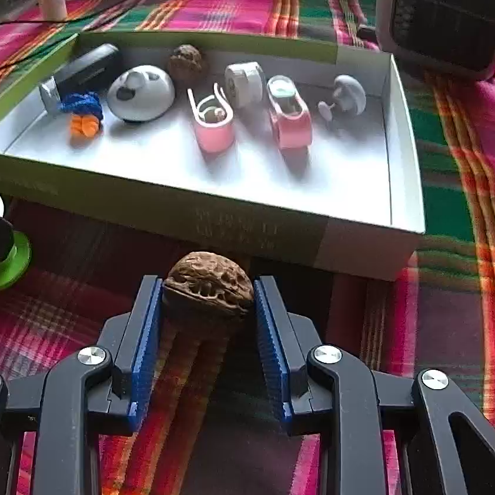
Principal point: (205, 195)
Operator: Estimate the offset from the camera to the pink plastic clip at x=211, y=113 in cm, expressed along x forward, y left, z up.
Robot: (20.5, -0.4, 4.7)
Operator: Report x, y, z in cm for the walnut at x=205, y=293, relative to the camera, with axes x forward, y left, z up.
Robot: (10.8, 0.0, -3.0)
